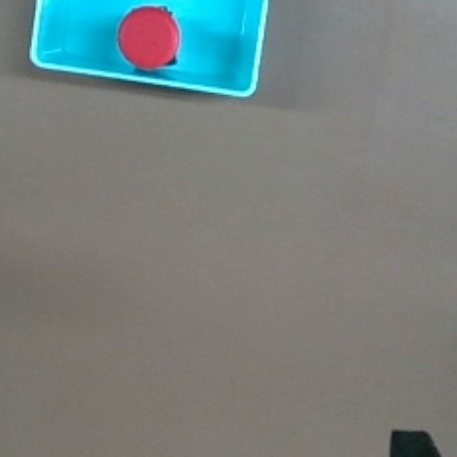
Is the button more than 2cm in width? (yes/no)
Yes.

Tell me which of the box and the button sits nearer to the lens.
the button

